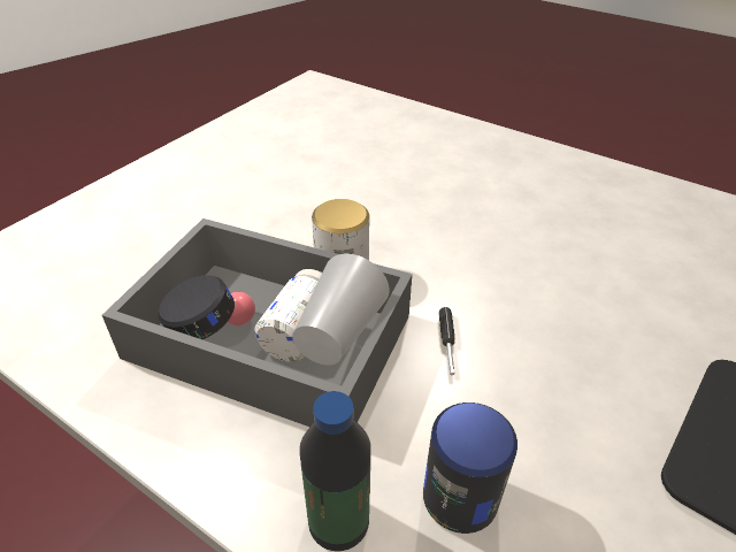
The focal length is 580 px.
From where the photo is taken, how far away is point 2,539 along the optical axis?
1384 millimetres

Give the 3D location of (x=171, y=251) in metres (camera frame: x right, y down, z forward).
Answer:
(-0.249, -0.031, 0.738)

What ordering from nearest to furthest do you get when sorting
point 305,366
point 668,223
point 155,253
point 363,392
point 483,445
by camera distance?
1. point 483,445
2. point 363,392
3. point 305,366
4. point 155,253
5. point 668,223

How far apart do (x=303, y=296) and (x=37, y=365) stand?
328 millimetres

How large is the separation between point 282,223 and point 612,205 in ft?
1.768

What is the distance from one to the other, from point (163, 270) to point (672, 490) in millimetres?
612

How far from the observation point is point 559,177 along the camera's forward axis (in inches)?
40.13

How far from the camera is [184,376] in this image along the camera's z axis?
0.669 meters

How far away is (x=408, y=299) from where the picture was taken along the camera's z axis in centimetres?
73.1

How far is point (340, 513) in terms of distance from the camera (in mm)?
487

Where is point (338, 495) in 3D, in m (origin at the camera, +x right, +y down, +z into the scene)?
(-0.023, 0.175, 0.466)

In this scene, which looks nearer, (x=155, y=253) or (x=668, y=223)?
(x=155, y=253)

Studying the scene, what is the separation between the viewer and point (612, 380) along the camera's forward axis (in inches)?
27.01

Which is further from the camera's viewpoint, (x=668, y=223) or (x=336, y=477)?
(x=668, y=223)

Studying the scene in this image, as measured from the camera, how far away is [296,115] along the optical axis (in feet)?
3.892

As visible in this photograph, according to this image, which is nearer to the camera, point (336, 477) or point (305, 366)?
point (336, 477)

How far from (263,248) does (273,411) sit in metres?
0.226

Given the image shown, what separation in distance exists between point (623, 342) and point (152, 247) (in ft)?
2.184

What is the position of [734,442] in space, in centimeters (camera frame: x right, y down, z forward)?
(38.6, 17.5, 61.3)

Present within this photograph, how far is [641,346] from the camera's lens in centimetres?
72.6

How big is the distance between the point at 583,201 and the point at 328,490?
0.699m

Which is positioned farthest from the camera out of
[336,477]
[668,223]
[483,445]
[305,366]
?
[668,223]

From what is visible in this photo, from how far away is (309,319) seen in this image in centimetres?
60.8
